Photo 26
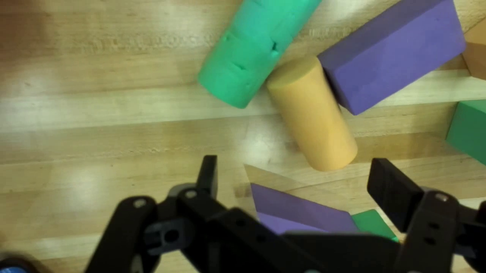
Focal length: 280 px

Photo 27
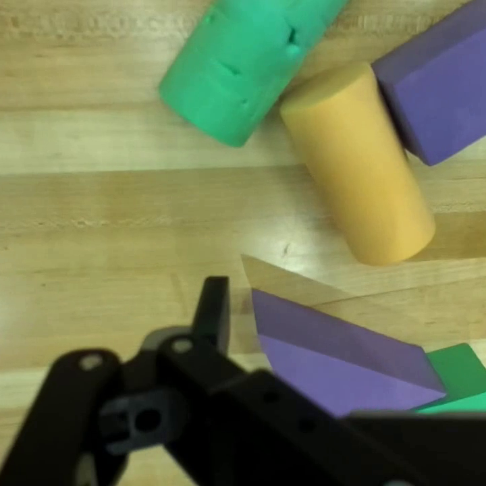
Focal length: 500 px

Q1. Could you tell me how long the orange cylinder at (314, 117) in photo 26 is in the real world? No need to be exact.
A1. About 3 inches.

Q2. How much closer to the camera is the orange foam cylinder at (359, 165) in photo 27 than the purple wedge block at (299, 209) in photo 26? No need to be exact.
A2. 2 inches.

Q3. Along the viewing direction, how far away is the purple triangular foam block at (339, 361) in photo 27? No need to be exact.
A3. About 9 inches.

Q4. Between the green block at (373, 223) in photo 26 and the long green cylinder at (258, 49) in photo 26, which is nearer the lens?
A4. The long green cylinder.

